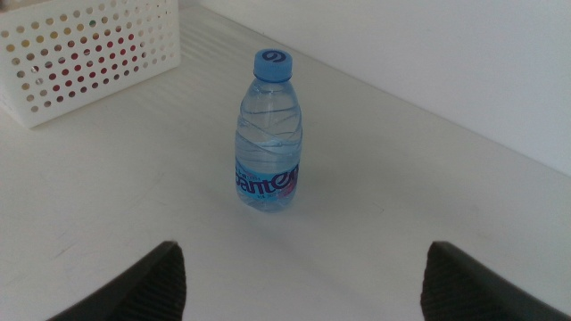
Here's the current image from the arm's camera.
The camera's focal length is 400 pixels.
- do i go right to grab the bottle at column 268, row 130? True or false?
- False
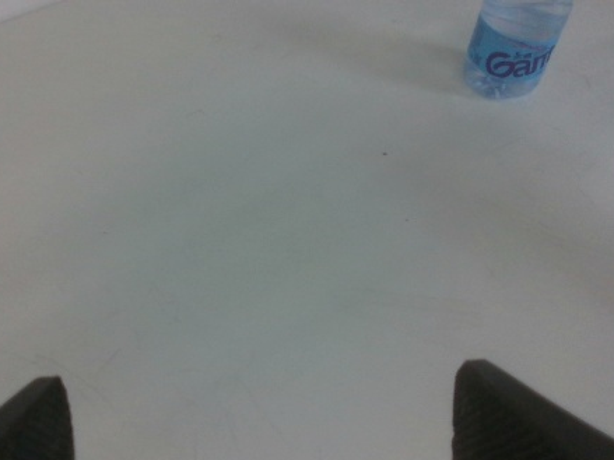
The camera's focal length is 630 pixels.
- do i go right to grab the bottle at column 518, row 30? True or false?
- True
